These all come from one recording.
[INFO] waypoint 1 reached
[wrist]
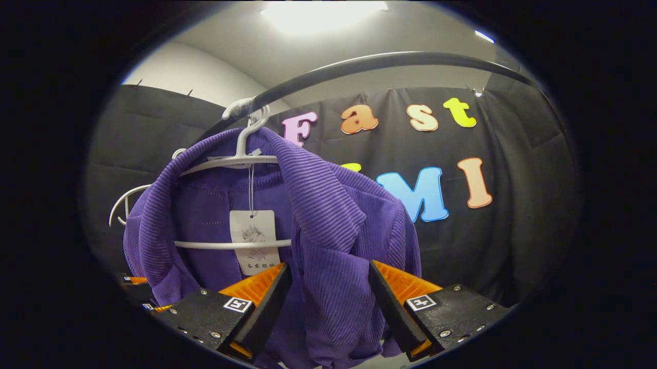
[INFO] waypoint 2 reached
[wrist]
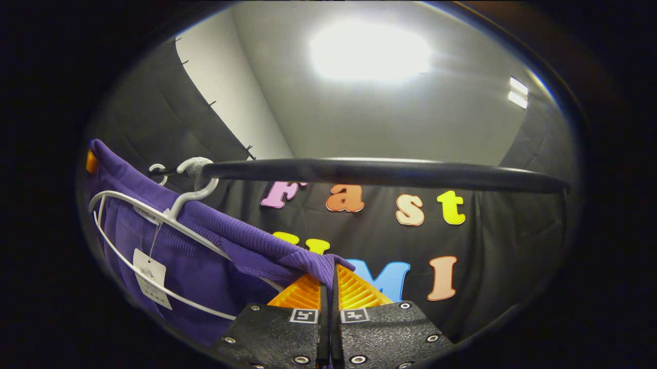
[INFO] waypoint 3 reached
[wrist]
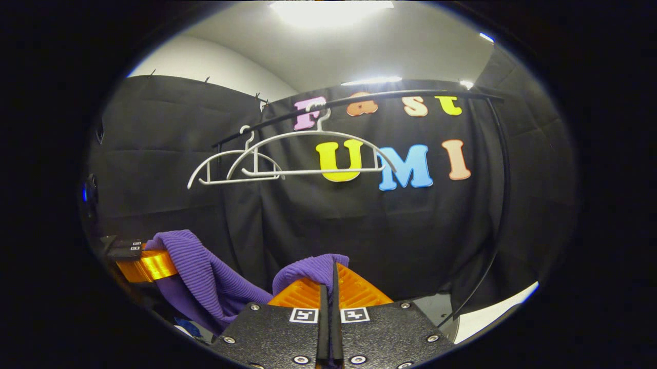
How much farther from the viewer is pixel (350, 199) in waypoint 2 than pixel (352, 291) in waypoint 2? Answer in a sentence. It's 0.874 metres farther away.
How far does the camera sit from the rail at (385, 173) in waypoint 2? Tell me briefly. Close to 0.088 metres.
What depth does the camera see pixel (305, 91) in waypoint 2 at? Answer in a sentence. Pixel (305, 91) in waypoint 2 sits about 1.667 metres away.
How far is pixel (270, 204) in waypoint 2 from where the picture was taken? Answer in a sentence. I'd estimate 0.972 metres.
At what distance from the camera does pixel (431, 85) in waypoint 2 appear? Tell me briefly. 1.154 metres or so.
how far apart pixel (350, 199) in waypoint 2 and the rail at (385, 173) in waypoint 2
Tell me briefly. Approximately 0.888 metres.
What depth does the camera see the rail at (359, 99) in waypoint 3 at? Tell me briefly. 0.305 metres from the camera.
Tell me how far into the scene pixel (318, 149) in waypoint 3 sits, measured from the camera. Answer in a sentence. It's 1.117 metres away.
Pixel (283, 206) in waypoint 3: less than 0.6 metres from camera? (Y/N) N
